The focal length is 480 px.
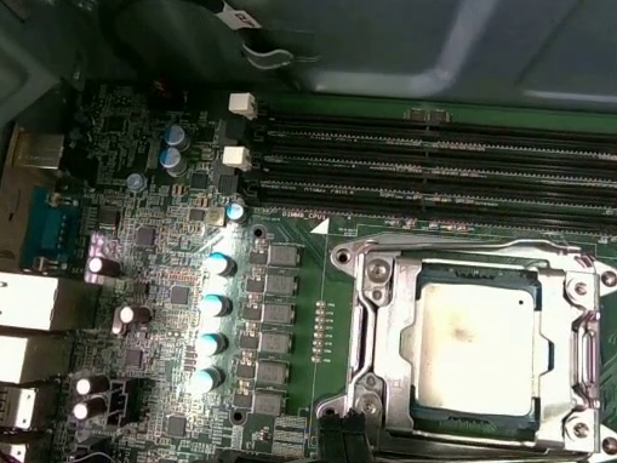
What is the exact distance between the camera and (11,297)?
0.15 m

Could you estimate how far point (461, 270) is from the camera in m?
0.17

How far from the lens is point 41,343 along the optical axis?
15.6cm

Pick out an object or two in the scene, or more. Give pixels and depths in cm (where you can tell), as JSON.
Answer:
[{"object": "thin wire locking lever", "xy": [467, 246]}, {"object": "cpu cover", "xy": [384, 335], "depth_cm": 16.5}]

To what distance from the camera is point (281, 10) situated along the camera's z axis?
14.7 centimetres

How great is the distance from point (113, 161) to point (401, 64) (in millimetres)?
116

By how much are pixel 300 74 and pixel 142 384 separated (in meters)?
0.13

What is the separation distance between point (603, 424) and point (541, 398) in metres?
0.03

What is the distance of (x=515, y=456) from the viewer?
16.0 centimetres

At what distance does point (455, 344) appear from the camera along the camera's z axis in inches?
6.37

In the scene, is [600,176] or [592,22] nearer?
[592,22]

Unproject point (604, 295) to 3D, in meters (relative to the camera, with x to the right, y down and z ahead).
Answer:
(0.105, 0.022, 0.169)

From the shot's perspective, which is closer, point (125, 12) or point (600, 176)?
point (125, 12)

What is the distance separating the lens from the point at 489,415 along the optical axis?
0.524 ft

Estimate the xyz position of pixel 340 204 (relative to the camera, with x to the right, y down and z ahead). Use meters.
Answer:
(0.012, -0.010, 0.180)

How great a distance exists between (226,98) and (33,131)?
71 mm

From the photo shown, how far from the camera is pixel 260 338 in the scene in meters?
0.17
